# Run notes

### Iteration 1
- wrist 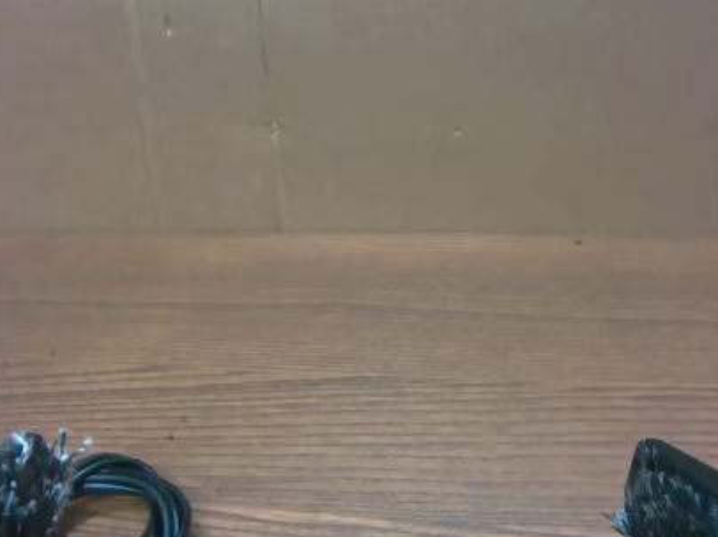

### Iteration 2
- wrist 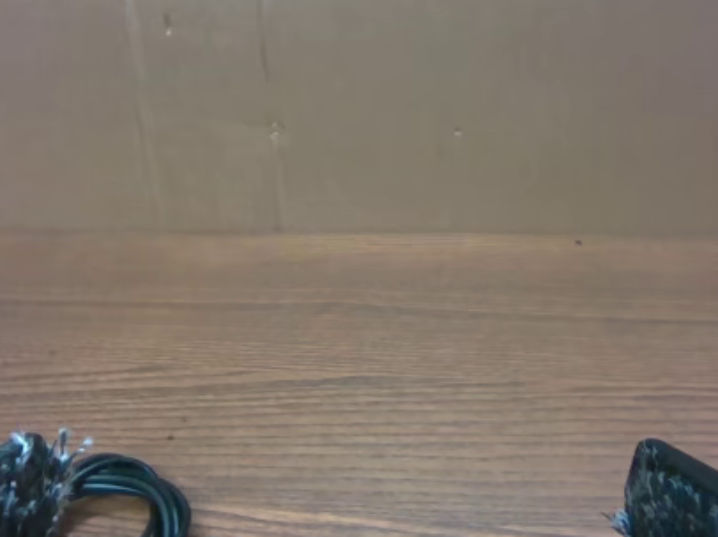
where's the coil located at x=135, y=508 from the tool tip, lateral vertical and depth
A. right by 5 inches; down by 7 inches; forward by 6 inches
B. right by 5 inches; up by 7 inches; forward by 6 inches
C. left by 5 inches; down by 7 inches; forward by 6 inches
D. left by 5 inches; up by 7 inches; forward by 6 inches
C
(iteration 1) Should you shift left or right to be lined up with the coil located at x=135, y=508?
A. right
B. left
B
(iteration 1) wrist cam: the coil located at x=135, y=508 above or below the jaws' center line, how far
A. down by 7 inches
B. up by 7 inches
A
